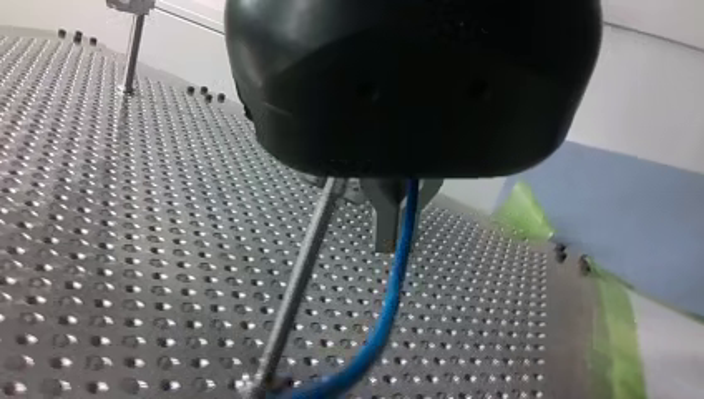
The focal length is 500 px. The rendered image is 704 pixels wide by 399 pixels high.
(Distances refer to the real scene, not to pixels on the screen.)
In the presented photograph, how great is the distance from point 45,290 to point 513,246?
45.0cm

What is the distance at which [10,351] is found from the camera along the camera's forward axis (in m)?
0.205

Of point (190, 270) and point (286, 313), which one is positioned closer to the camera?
point (286, 313)

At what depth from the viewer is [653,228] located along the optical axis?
73.3 centimetres

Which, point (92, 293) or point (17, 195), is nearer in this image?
point (92, 293)

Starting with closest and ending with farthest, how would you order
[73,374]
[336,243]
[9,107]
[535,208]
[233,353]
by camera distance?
1. [73,374]
2. [233,353]
3. [336,243]
4. [9,107]
5. [535,208]

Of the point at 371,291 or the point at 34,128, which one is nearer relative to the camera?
the point at 371,291

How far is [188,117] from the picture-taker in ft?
1.924

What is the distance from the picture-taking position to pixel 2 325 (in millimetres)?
216

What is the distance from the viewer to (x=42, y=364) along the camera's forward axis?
20.4cm

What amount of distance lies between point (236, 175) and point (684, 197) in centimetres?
75.9

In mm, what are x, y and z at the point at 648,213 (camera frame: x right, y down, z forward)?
(445, -2, 776)

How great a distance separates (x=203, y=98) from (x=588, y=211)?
0.585 metres

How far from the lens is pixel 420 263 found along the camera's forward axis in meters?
0.428

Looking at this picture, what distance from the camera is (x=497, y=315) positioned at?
1.266ft

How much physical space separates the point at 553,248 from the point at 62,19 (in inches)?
55.04

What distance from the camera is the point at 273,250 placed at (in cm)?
35.9

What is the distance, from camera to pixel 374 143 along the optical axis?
8.4cm

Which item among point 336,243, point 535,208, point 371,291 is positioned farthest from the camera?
point 535,208

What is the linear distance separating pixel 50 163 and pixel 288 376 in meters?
0.252

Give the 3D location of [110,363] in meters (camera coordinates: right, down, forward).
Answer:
(-0.106, 0.063, 0.217)

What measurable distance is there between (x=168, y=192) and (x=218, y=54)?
36.69 inches

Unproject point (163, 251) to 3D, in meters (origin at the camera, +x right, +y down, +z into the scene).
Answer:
(-0.119, 0.022, 0.311)
